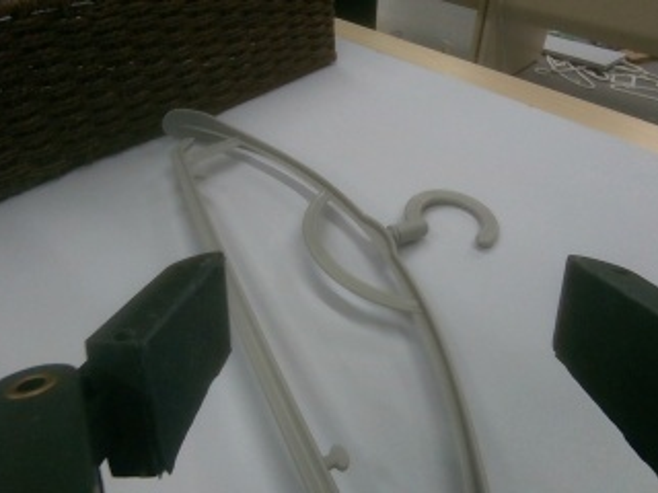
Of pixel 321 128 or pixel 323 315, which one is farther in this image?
pixel 321 128

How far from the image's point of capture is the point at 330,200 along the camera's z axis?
31.8 centimetres

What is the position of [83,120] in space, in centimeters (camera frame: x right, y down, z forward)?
(-18.8, -9.7, 35.2)

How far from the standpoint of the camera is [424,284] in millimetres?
269

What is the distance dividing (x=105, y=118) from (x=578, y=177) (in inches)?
14.77

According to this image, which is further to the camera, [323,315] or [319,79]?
[319,79]

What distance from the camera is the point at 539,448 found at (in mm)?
197

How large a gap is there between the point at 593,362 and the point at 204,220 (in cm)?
26.8

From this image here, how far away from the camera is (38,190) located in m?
0.351

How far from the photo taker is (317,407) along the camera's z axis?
0.712 feet

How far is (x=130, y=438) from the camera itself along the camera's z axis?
68 mm

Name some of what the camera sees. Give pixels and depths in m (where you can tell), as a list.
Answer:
- hanger [348, 257]
- basket [112, 83]: 0.353 m

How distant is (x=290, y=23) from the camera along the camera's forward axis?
43.7cm

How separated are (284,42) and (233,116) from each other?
94 millimetres

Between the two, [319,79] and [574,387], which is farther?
[319,79]

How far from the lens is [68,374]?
6.5 centimetres

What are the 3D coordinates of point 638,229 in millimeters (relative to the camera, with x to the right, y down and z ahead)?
(212, -12, 294)

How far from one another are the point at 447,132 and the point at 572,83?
1.769 metres
